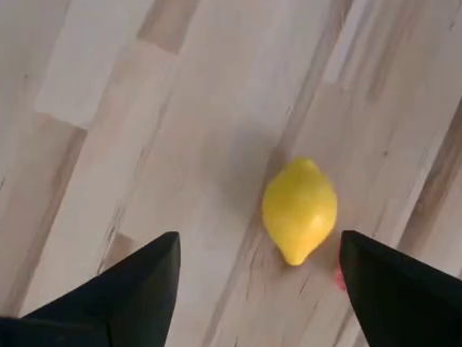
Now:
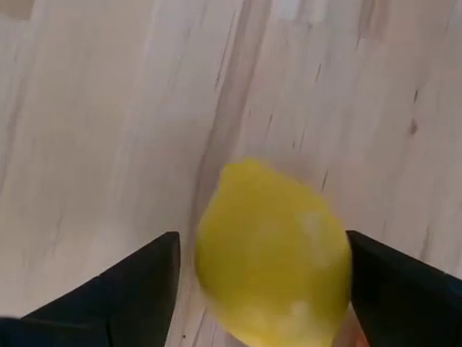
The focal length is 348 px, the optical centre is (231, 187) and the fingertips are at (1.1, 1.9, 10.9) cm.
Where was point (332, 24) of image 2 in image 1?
[354, 91]
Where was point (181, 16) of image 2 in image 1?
[271, 69]
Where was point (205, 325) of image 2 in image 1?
[263, 241]
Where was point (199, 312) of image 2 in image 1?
[260, 234]
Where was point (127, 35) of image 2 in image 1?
[238, 75]
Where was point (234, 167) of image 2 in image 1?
[296, 161]
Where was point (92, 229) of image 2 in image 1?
[205, 179]
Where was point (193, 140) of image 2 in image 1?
[270, 141]
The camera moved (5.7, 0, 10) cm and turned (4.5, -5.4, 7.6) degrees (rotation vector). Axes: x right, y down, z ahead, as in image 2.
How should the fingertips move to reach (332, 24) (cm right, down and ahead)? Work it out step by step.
Match in image 1: (354, 91)
Lens distortion: small
Without the rotation = (354, 91) rotated by (-4.5, 5.4, -7.6) degrees = (377, 99)
Parallax in y = 99 - 24 = 75 px
Pixels from centre = 99 - 187 = -88 px
Depth = (focal length · move down - pixels from centre · move ahead) / parallax = (348 · 0 - (-88) · 10) / 75 = (0 - (-880)) / 75 = 880 / 75 = 11.7 cm
Right of the camera = (x - centre x) · depth / focal length = (332 - 231) · 11.7 / 348 = 3.4 cm
Down from the camera = (y - centre y) · depth / focal length = (24 - 187) · 11.7 / 348 = -5.5 cm
From the fingertips = (right, down, depth) - fingertips = (3.4, -5.5, 11.7) - (1.1, 1.9, 10.9) = (2.3, -7.4, 0.8) cm
Between the fingers? no
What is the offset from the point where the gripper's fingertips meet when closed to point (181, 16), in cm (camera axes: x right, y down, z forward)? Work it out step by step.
Match in image 1: (271, 69)
Lens distortion: small
Without the rotation = (271, 69) rotated by (-4.5, 5.4, -7.6) degrees = (289, 91)
Parallax in x = 289 - 181 = 108 px
Pixels from centre = 289 - 231 = 58 px
Depth = (focal length · move right - pixels from centre · move ahead) / parallax = (348 · 5.7 - 58 · 10) / 108 = (1983.6 - 580) / 108 = 1403.6 / 108 = 13.0 cm
Right of the camera = (x - centre x) · depth / focal length = (181 - 231) · 13.0 / 348 = -1.9 cm
Down from the camera = (y - centre y) · depth / focal length = (16 - 187) · 13.0 / 348 = -6.4 cm
From the fingertips = (right, down, depth) - fingertips = (-1.9, -6.4, 13.0) - (1.1, 1.9, 10.9) = (-3.0, -8.3, 2.1) cm
Between the fingers? no
